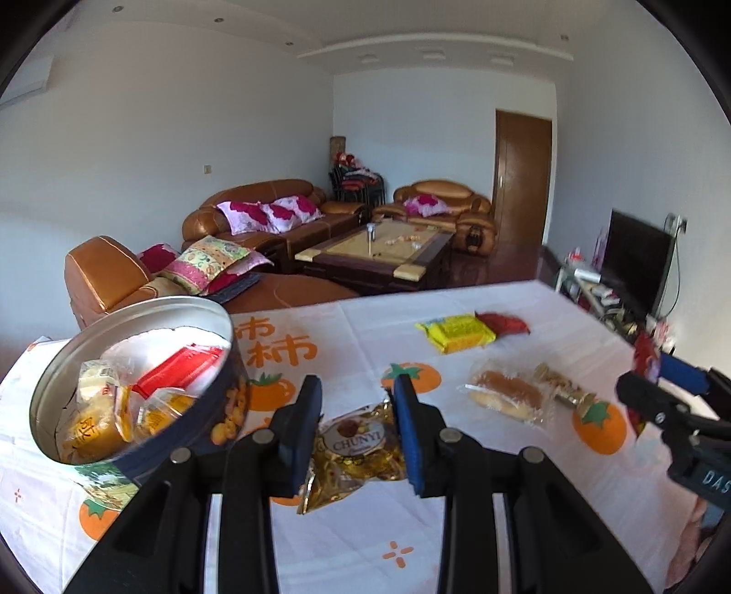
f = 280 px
Give me the range from the camera to the spot at pixel (269, 177). In m, please. Round it. -> 3.0 m
does the spot at pixel (367, 177) sit further than 2.9 m away from the lens -> Yes
the depth at the spot at pixel (368, 74)? In m, please. Round it. -> 3.3 m
Determine whether the spot at pixel (290, 418) is located at a distance greater than 0.2 m from the camera. -> No
How far from the spot at pixel (308, 490) is the spot at pixel (559, 118)? In m, please. Round it. -> 4.7 m
How far do you reckon the spot at pixel (358, 124) is from the spot at pixel (290, 418)? In m, please. Round it. -> 4.7 m
Which is nearest the camera out of the spot at pixel (308, 490) and the spot at pixel (559, 118)? -> The spot at pixel (308, 490)
Does the spot at pixel (358, 124) sit beyond the 3 m mark from the camera? -> Yes
